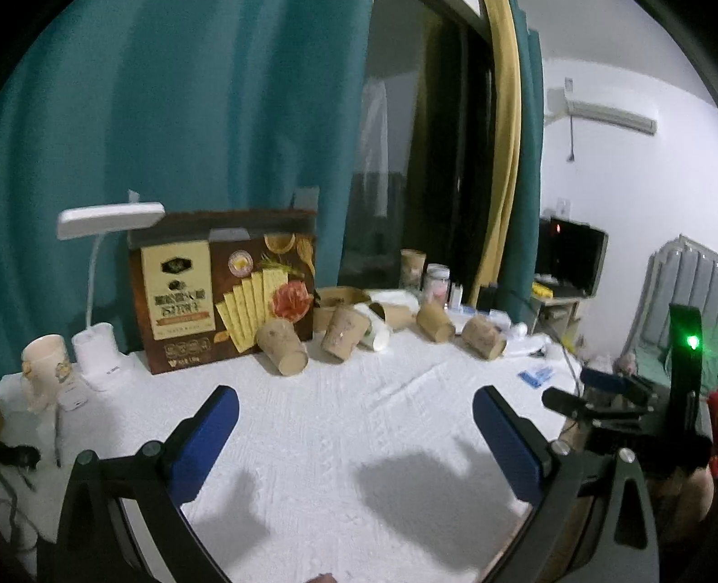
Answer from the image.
Find the cracker box. Give the pixel, then the depth in mm. (222, 288), 417 mm
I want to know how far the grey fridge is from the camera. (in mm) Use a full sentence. I don't see the grey fridge anywhere in the frame.
